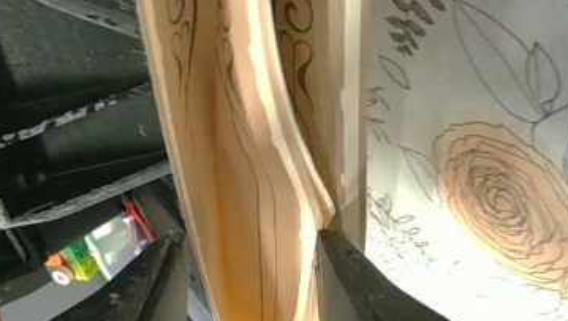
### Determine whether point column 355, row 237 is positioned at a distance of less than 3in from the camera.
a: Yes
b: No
b

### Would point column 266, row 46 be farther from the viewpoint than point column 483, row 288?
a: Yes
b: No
b

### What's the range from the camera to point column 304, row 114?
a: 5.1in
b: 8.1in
a

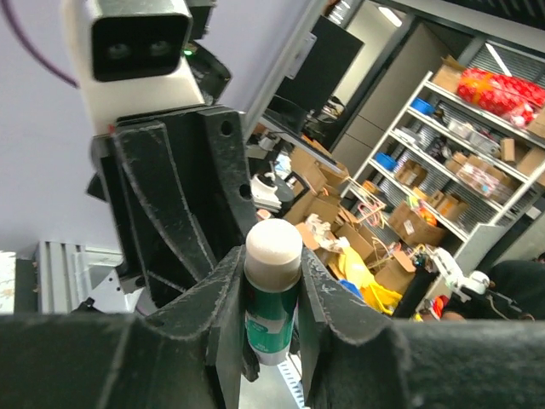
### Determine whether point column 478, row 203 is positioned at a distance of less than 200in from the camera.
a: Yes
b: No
a

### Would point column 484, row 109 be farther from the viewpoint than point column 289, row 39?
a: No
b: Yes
b

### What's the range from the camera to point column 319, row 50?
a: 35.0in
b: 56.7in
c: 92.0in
a

